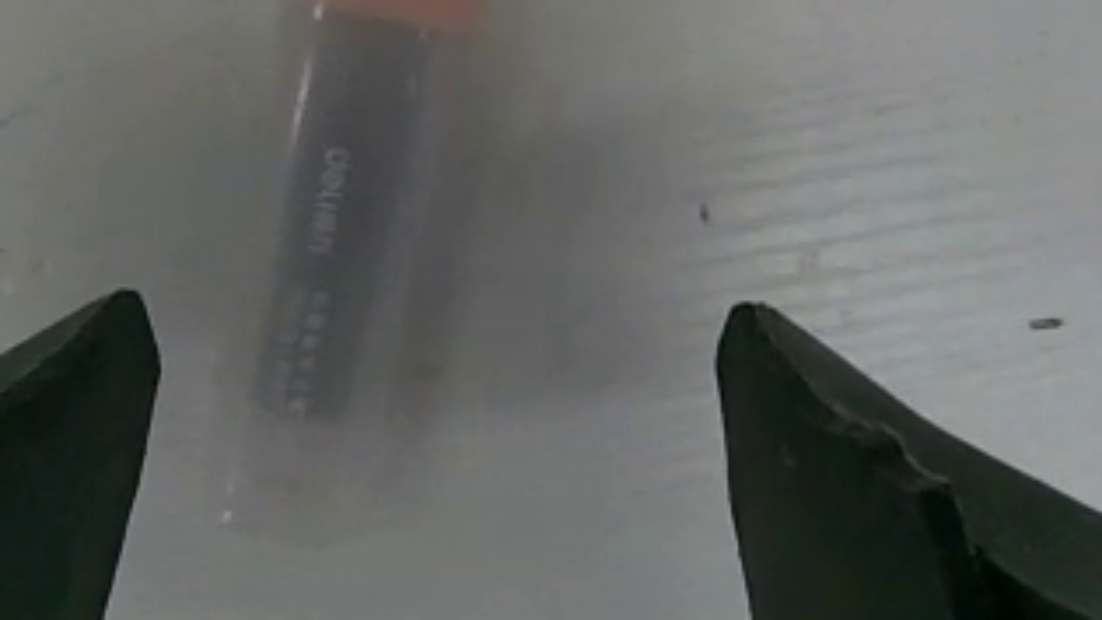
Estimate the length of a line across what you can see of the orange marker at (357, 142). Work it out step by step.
Actual size ~ 2.0 cm
Edges: (286, 134), (435, 152)
Apparent size = sqrt((435 - 286)**2 + (152 - 134)**2) = 150 px
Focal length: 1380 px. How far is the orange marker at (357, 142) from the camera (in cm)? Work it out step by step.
Distance from the camera = focal length * actual size / apparent size = 1380 * 2.0 / 150 = 18.4 cm
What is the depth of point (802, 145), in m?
0.185
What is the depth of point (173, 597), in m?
0.199
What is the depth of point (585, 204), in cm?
18.7
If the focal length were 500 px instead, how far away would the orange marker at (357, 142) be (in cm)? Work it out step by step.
Distance from the camera = focal length * actual size / apparent size = 500 * 2.0 / 150 = 6.7 cm
